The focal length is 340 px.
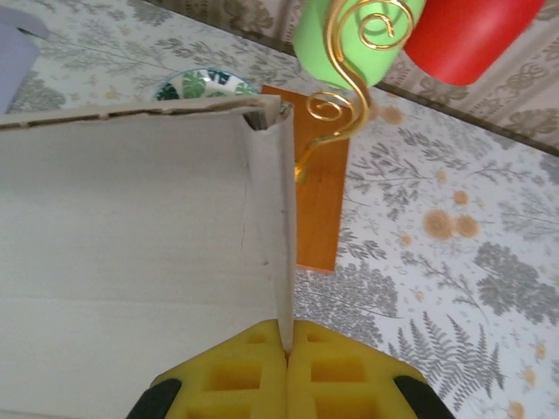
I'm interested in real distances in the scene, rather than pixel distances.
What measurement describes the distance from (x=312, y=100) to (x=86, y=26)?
32.7cm

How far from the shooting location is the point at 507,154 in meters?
0.48

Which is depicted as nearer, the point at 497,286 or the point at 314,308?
the point at 314,308

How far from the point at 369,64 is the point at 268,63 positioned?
238 mm

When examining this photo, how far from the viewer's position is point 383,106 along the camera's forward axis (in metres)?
0.47

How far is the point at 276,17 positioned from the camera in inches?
17.14

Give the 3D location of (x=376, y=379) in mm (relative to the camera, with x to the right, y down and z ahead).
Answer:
(17, 31, 62)

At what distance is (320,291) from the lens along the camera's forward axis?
374 millimetres

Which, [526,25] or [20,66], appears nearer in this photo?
[526,25]

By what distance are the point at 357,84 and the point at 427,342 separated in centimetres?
29.5

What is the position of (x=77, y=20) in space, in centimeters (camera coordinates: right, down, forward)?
(-25.4, -23.4, 41.7)

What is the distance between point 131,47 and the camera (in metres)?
0.42

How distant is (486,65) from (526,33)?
163 millimetres

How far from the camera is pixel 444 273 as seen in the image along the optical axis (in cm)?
41.0

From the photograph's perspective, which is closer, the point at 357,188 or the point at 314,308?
the point at 314,308

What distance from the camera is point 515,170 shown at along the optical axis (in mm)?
480

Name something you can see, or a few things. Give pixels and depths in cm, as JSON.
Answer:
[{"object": "patterned bowl", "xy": [205, 85], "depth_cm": 37.6}, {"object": "orange block", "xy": [319, 201], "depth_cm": 38.7}]

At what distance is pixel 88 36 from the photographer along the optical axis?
0.41m
